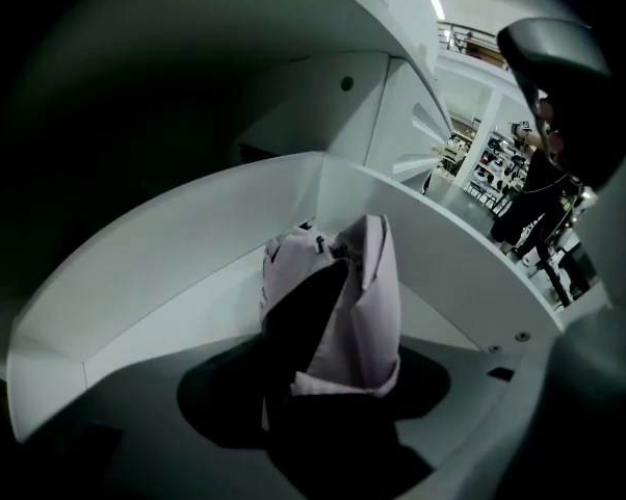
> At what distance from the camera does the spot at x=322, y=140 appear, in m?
0.155 meters
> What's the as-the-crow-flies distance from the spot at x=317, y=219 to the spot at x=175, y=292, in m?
0.156 meters
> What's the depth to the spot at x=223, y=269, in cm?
12.3 centimeters
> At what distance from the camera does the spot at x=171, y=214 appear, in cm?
7.8 centimeters
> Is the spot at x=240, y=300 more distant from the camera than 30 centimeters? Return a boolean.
false
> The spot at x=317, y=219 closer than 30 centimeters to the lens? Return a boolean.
true
